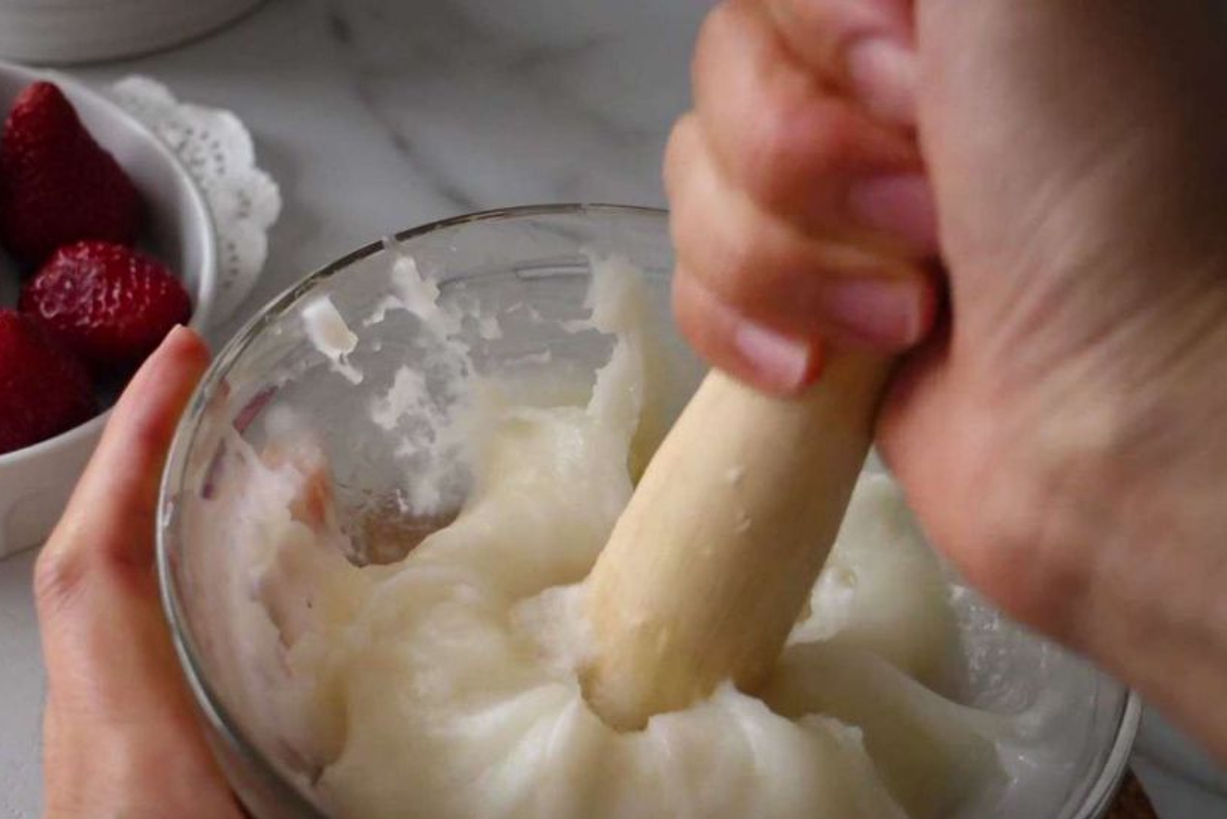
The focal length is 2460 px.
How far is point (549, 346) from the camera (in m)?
0.411
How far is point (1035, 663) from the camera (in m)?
0.366
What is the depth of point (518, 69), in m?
0.608
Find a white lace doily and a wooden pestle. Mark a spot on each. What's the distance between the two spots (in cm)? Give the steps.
White lace doily: at (215, 176), depth ~ 56.8 cm
Wooden pestle: at (723, 540), depth ~ 34.8 cm
Gap in the image plane ~ 12.0 cm
Depth gap = 56.8 - 34.8 = 22.0 cm
Distance = sqrt(gap in the image plane**2 + depth gap**2) = sqrt(12.0**2 + 22.0**2) = 25.1 cm
